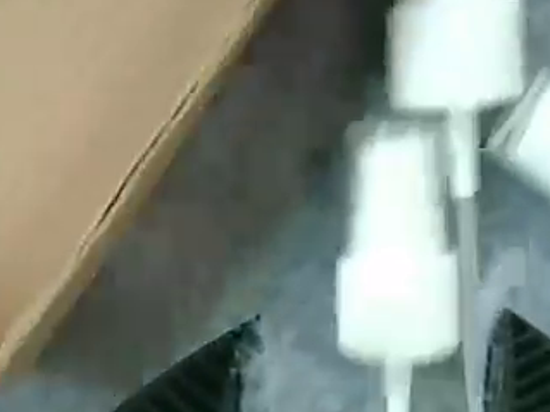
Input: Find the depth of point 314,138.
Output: 150 mm.
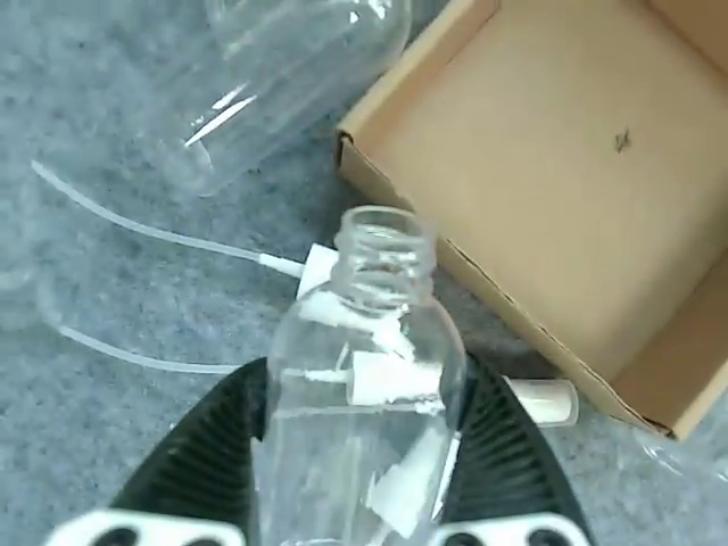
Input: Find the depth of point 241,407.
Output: 106 mm.
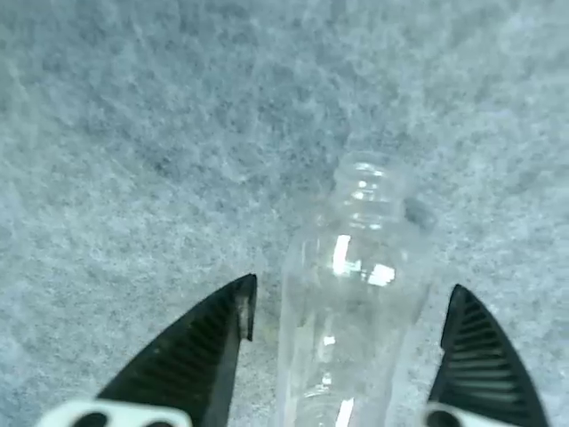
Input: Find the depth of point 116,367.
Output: 173 mm.
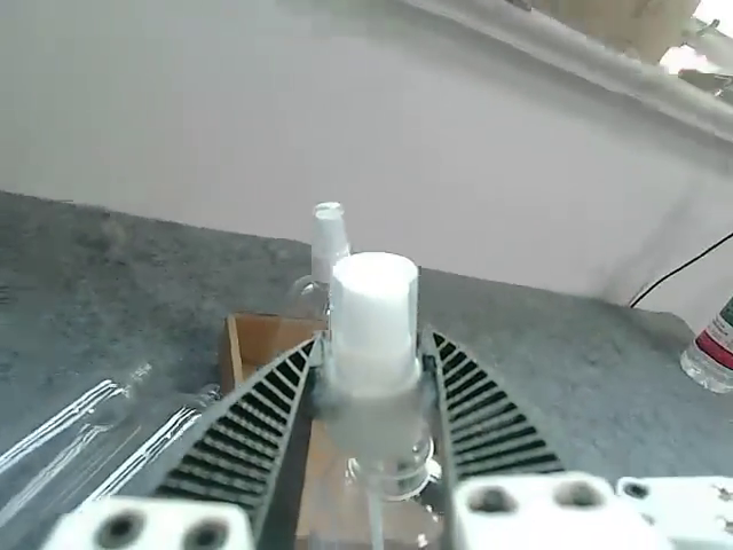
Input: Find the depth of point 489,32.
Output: 472 mm.
